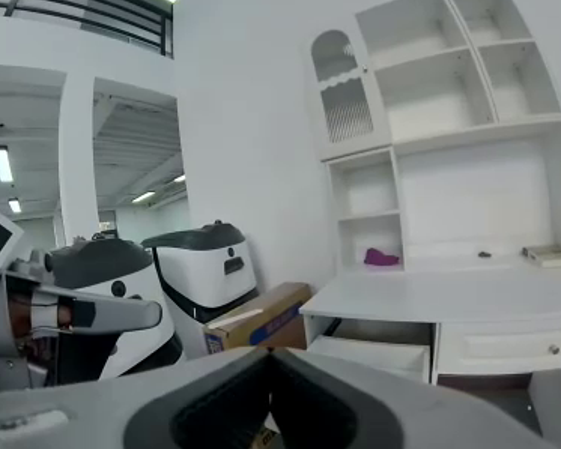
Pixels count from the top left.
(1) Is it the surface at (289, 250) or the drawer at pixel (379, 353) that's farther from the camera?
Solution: surface at (289, 250)
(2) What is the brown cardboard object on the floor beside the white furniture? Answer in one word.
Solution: Box
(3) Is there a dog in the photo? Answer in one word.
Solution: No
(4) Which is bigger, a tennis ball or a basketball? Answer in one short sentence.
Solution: A basketball is bigger than a tennis ball.
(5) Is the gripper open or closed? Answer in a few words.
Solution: It looks closed.
